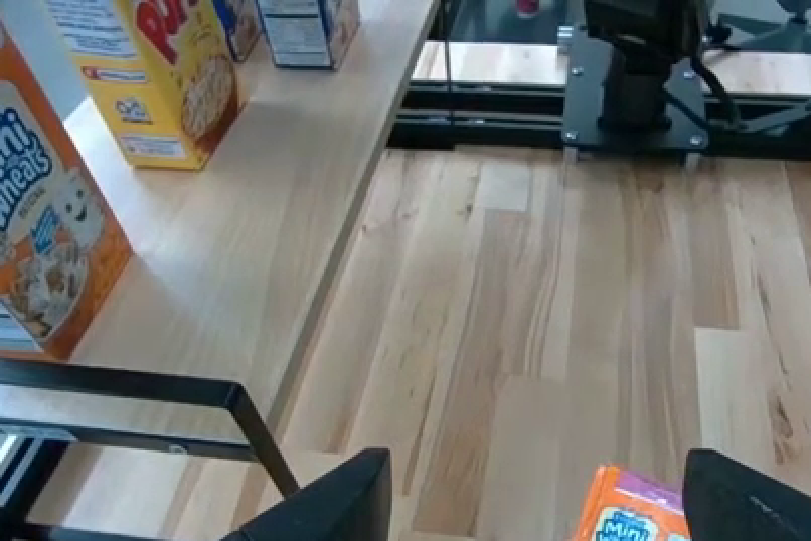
To drag the yellow cereal box at pixel (145, 43) toward the centre of the photo, which way should it be pulled, left or right?
=> Right.
Which way should the camera pan to push the yellow cereal box at pixel (145, 43) further from the centre of the view, right or left?
=> Right.
